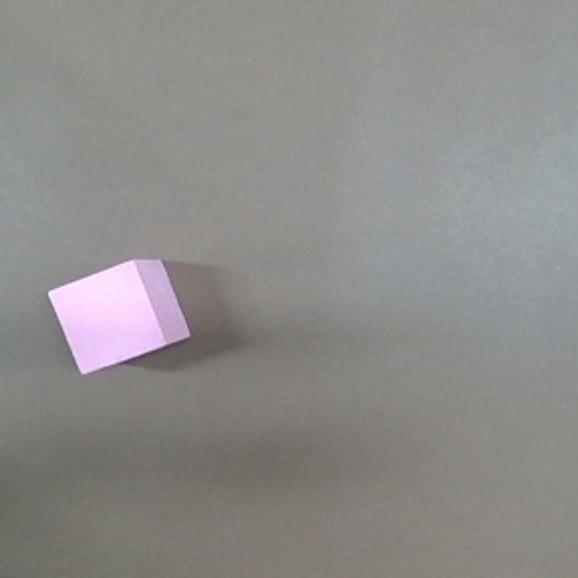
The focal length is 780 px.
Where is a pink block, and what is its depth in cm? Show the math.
Location: (119, 313)
Opposite edges: (65, 334), (174, 293)
Span in the image = sqrt((174 - 65)**2 + (334 - 293)**2) = 116 px
True span ~ 7.7 cm
Depth = focal length * true span / span in the image = 780 * 7.7 / 116 = 51.8 cm
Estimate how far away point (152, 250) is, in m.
0.560
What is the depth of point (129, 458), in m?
0.576
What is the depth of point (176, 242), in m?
0.559
